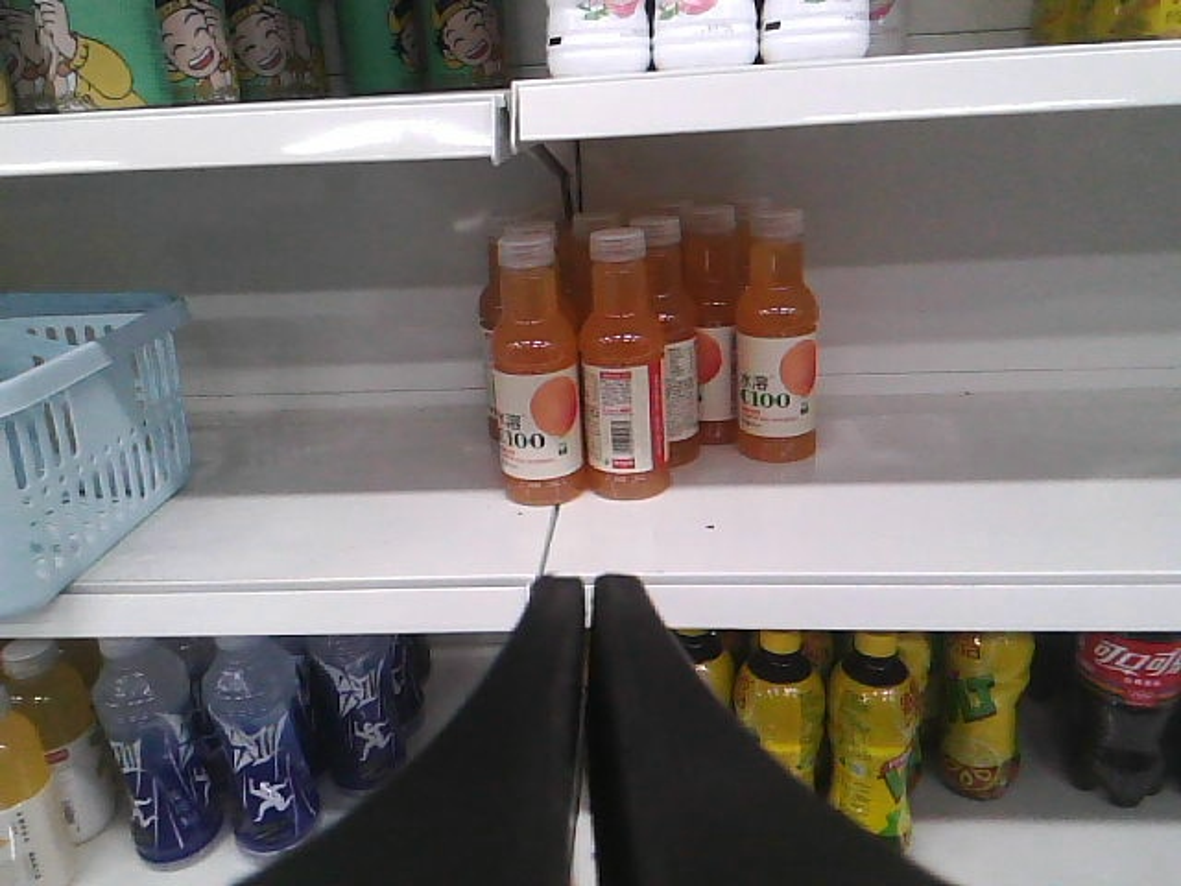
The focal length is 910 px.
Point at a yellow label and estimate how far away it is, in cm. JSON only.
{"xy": [871, 720], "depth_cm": 66.7}
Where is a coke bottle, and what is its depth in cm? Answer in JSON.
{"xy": [1126, 672], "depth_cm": 71.3}
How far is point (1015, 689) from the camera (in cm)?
73.7
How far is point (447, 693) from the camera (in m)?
0.949
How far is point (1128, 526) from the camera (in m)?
0.602
